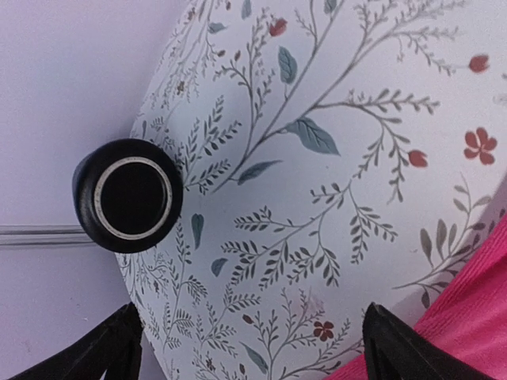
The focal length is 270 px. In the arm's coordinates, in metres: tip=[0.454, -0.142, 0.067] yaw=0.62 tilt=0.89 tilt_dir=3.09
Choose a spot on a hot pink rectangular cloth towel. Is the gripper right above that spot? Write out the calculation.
Hot pink rectangular cloth towel: at (465, 322)
Going straight down, the gripper lands at: (331, 285)
Gap right in the image ≈ 0.073 m
Gap up in the image ≈ 0.001 m
Image right, in the arm's axes = (cos(yaw), sin(yaw)) = (cos(0.62), sin(0.62)) = (0.814, 0.581)
Image up, in the arm's axes = (-sin(yaw), cos(yaw)) = (-0.581, 0.814)
Move = gap right × image right + gap up × image up = 0.073 × (0.814, 0.581) + 0.001 × (-0.581, 0.814) = (0.059, 0.043) m
Goal = tip + move = (0.454, -0.142) + (0.059, 0.043) = (0.513, -0.099) m
Length of the move = √(0.059² + 0.043²) = 0.073 m
Lined up (within 0.02 m)? 0.073 ≥ 0.02, so no
